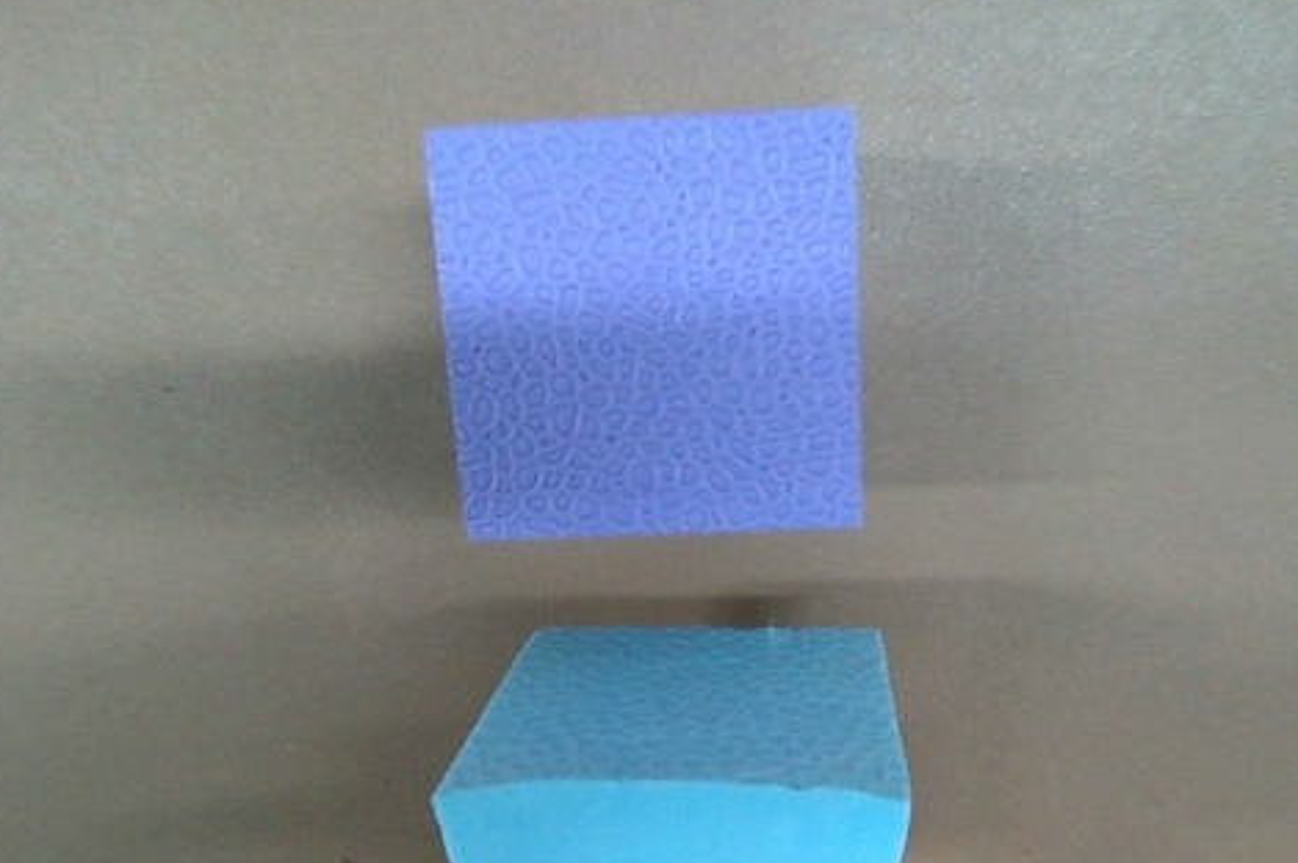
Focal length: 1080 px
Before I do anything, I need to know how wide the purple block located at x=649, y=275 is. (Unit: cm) About 5.9 cm.
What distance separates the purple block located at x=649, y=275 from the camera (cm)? The camera is 15.1 cm from the purple block located at x=649, y=275.
